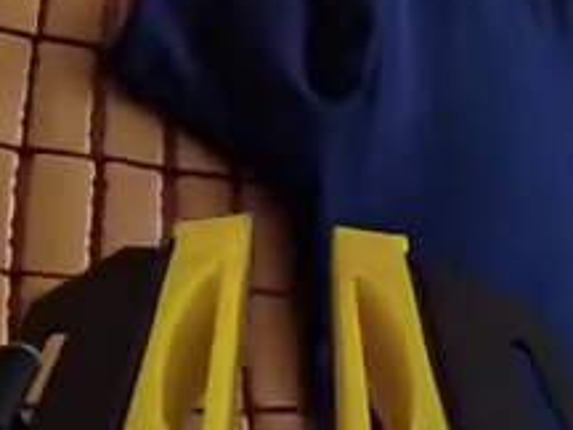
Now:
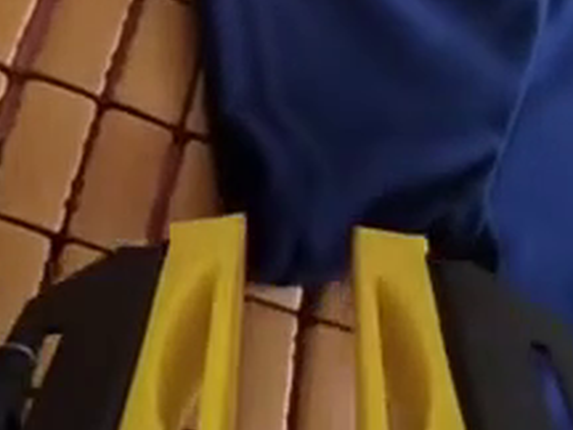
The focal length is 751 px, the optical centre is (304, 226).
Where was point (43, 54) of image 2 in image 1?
out of view
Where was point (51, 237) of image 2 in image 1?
out of view
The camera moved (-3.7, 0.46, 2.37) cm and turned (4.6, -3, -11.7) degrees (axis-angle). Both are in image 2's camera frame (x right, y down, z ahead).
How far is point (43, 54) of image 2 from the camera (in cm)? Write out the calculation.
In image 1: out of view, so can't triangulate
Depth ~ 19.6 cm
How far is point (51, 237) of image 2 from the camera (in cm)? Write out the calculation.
In image 1: out of view, so can't triangulate
Depth ~ 18.6 cm
